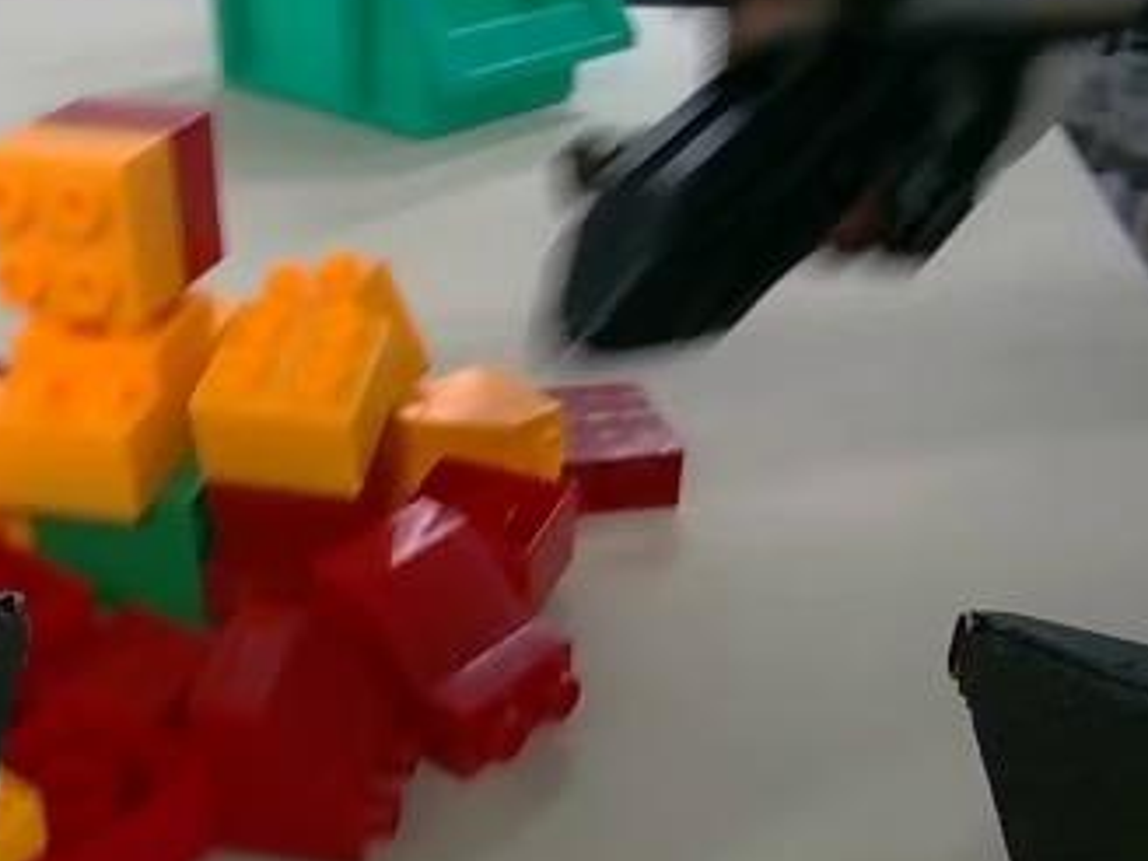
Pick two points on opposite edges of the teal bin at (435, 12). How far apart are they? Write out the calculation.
Real size ≈ 18.3 cm
Opposite edges: (218, 12), (624, 12)
Size in the image = 624 - 218 = 406 px
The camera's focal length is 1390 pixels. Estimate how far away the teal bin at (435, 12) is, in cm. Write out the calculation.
Distance = focal length · real size / size in the image = 1390 · 18.3 / 406 = 62.7 cm
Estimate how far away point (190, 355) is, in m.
0.25
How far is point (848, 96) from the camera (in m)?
0.25
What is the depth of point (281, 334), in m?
0.26
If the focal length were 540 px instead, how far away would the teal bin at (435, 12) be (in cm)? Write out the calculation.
Distance = focal length · real size / size in the image = 540 · 18.3 / 406 = 24.3 cm
